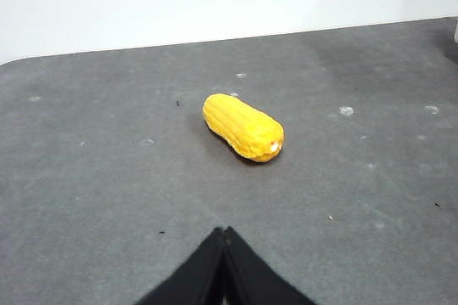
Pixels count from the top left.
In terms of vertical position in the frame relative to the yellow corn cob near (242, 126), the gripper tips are further down.
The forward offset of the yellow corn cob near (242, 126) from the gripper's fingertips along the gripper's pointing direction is 24.8 centimetres.
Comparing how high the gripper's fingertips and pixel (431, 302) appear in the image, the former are higher.
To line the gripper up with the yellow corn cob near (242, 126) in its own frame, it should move 1.7 centimetres right and 2.5 centimetres down.
